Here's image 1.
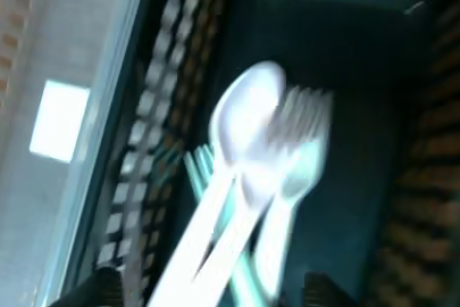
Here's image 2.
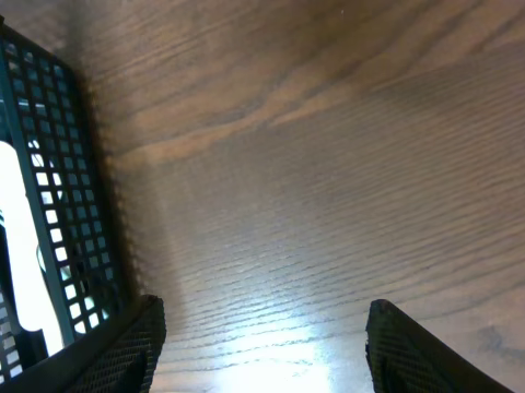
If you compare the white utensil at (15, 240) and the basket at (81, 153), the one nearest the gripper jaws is the basket.
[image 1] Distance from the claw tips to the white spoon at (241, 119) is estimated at 4.4 inches.
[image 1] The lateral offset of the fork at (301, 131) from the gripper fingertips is 1.8 inches right.
